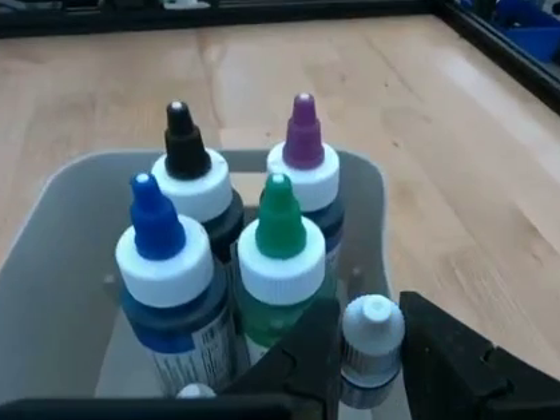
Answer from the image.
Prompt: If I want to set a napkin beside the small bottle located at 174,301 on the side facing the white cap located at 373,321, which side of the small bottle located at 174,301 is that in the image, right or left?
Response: right

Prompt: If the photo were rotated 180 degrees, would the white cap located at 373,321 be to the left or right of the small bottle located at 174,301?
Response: left

